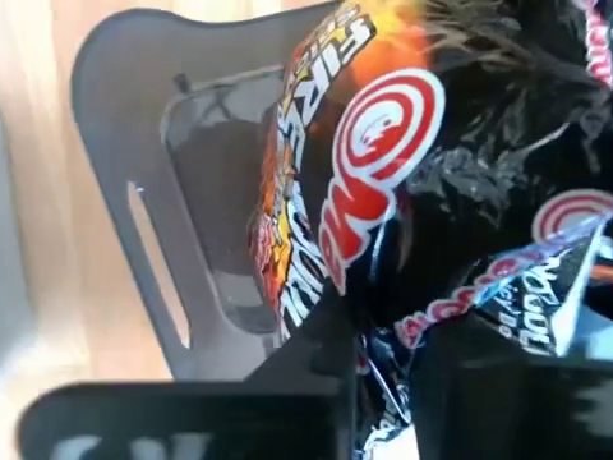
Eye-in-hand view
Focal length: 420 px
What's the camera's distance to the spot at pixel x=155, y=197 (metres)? 0.181 m
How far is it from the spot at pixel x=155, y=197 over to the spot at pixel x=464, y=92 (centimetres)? 14.4 cm
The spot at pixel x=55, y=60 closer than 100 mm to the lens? nope
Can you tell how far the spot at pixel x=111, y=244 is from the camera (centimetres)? 18.0 cm
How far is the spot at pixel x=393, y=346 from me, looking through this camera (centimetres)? 8.2 cm
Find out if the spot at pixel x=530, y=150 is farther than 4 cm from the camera yep
